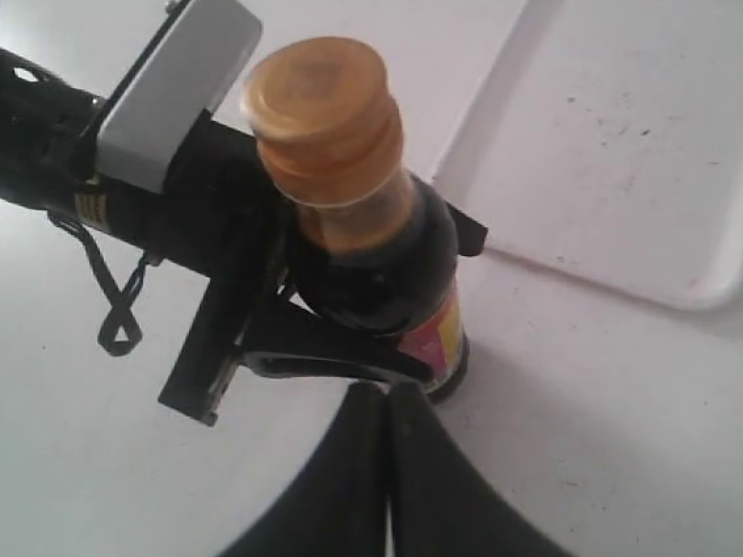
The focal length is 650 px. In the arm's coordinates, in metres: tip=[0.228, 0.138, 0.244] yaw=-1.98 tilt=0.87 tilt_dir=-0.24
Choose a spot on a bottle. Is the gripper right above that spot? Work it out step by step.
Bottle: at (373, 234)
Going straight down, the gripper lands at: (459, 553)
Error right in the image ≈ -0.010 m
Error up in the image ≈ 0.079 m
Image right, in the arm's axes = (cos(yaw), sin(yaw)) = (cos(-1.98), sin(-1.98)) = (-0.398, -0.917)
Image up, in the arm's axes = (-sin(yaw), cos(yaw)) = (0.917, -0.398)
Move = error right × image right + error up × image up = -0.010 × (-0.398, -0.917) + 0.079 × (0.917, -0.398) = (0.076, -0.022) m
Goal = tip + move = (0.228, 0.138) + (0.076, -0.022) = (0.304, 0.116) m
Length of the move = √(0.076² + (-0.022)²) = 0.079 m
Lined up (within 0.02 m)? 0.079 ≥ 0.02, so no
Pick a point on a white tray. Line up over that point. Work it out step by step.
White tray: at (616, 153)
Going straight down, the gripper lands at: (459, 553)
Error right in the image ≈ 0.119 m
Error up in the image ≈ 0.245 m
Image right, in the arm's axes = (cos(yaw), sin(yaw)) = (cos(-1.98), sin(-1.98)) = (-0.398, -0.917)
Image up, in the arm's axes = (-sin(yaw), cos(yaw)) = (0.917, -0.398)
Move = error right × image right + error up × image up = 0.119 × (-0.398, -0.917) + 0.245 × (0.917, -0.398) = (0.177, -0.207) m
Goal = tip + move = (0.228, 0.138) + (0.177, -0.207) = (0.405, -0.069) m
Length of the move = √(0.177² + (-0.207)²) = 0.272 m
Already lined up (within 0.02 m)? 0.272 ≥ 0.02, so no
